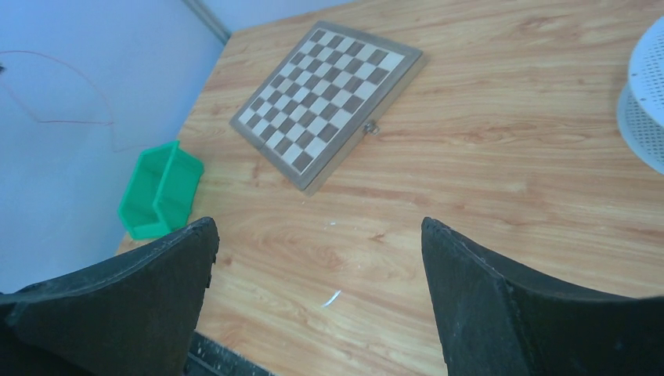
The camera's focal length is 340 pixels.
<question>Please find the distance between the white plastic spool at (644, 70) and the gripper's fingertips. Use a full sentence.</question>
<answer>The distance from the fingertips to the white plastic spool at (644, 70) is 0.366 meters.</answer>
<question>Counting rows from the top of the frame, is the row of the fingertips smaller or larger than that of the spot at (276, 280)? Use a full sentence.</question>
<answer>The row number is smaller for the fingertips.</answer>
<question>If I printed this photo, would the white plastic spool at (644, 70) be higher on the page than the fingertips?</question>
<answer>Yes.</answer>
